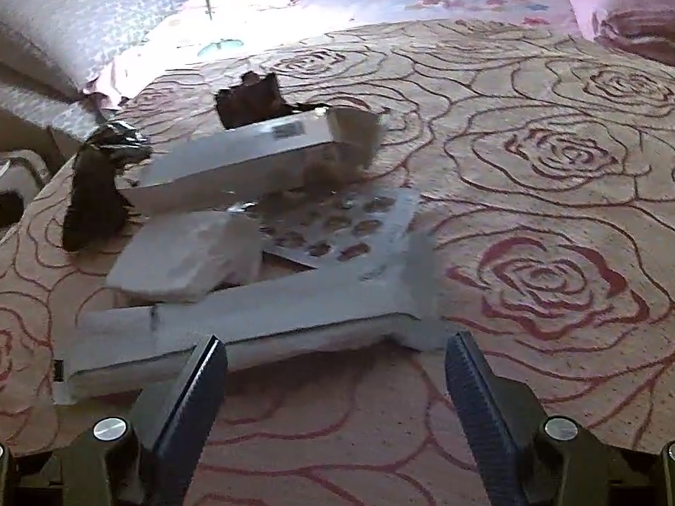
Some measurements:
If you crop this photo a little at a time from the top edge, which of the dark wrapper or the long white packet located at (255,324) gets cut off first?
The dark wrapper.

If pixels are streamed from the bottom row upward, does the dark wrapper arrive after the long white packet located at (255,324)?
Yes.

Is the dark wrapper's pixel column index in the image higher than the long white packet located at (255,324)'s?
No.

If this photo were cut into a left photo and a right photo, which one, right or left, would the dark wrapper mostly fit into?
Left.

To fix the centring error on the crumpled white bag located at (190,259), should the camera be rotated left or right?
Left.

